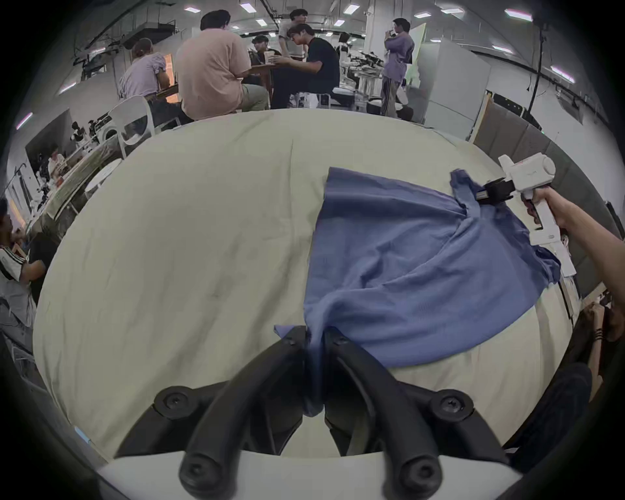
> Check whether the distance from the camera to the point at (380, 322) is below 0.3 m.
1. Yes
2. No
1
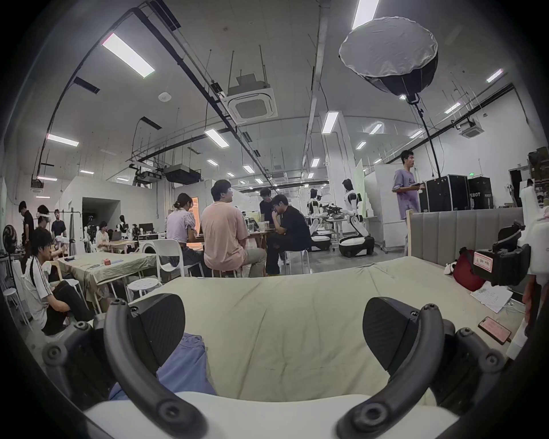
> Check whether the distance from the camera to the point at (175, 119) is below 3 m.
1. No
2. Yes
1
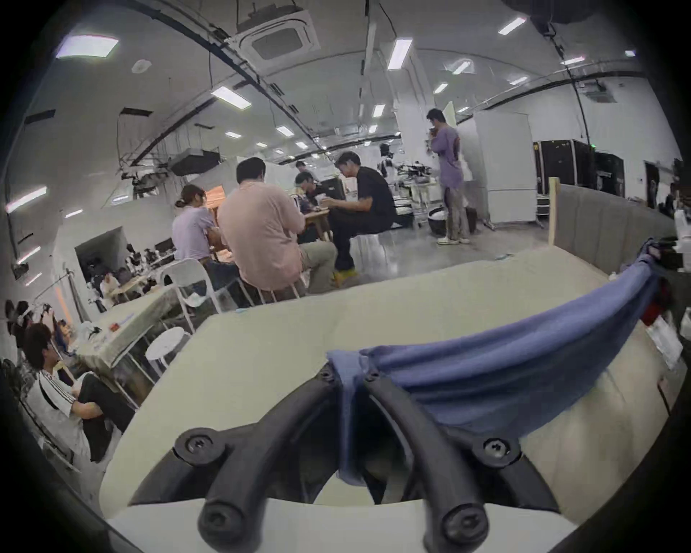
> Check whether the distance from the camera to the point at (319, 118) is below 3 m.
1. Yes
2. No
2
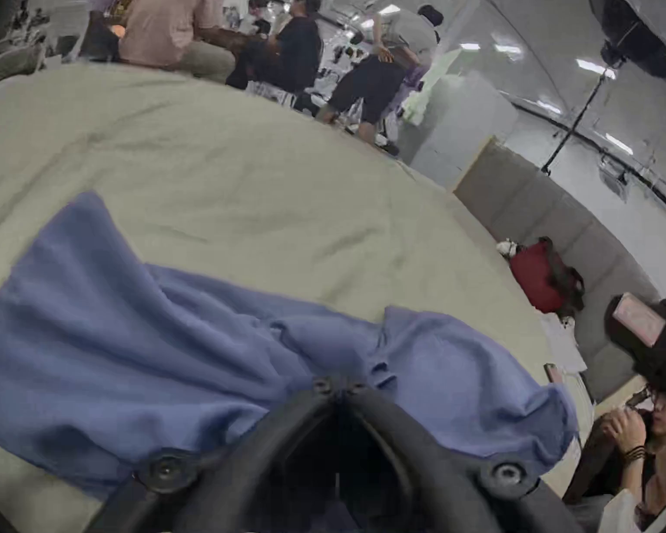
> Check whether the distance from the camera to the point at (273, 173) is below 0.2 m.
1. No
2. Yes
1
